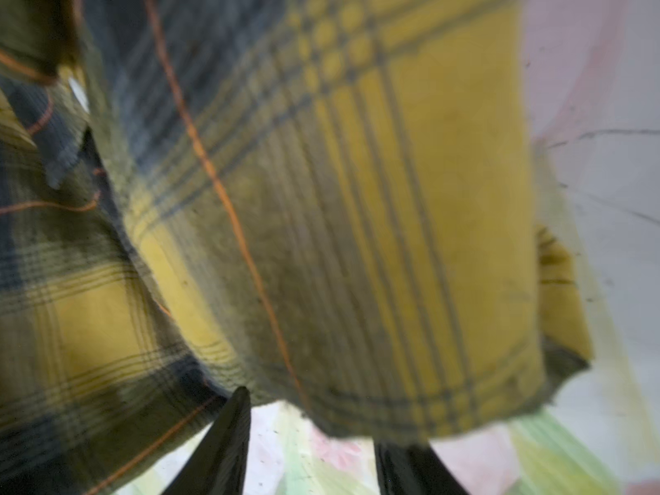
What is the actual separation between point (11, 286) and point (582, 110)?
0.777ft

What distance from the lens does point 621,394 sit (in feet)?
0.348

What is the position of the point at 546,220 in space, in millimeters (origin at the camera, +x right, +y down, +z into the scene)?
(72, -9, 100)

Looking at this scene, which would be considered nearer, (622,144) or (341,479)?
(622,144)

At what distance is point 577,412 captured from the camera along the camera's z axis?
11.2 cm

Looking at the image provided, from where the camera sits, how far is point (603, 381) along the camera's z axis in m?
0.107

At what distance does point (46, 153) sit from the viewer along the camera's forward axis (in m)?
0.128

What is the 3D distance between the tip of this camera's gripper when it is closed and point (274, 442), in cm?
10.0

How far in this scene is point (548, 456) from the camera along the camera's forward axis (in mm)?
120

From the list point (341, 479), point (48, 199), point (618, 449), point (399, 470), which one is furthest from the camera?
point (341, 479)

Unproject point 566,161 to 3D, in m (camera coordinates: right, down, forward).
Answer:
(0.074, -0.025, 0.094)

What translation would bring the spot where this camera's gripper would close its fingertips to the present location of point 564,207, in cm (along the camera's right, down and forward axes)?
(8.3, -6.1, 0.1)

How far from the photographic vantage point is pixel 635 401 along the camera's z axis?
105 millimetres

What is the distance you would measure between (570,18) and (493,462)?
0.155 metres

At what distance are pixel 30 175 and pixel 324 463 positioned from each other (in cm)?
21.7

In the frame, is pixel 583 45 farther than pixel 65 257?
No

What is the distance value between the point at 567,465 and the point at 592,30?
0.143m

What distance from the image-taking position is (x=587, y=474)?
11.7 cm

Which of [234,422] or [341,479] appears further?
[341,479]

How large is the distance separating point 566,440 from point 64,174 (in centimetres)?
25.1

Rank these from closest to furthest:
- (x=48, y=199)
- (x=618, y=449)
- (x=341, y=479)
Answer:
(x=618, y=449), (x=48, y=199), (x=341, y=479)

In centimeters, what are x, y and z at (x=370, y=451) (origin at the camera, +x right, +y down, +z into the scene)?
(2.1, 9.9, 14.8)

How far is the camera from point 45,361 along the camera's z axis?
124mm

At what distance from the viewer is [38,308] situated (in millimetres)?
124

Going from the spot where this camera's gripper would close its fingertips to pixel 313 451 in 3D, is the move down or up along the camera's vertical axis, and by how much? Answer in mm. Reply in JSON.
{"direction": "down", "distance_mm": 60}

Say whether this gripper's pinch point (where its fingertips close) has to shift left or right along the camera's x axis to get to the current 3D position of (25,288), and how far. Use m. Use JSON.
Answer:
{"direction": "left", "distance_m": 0.140}

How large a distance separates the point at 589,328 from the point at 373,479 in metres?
0.122
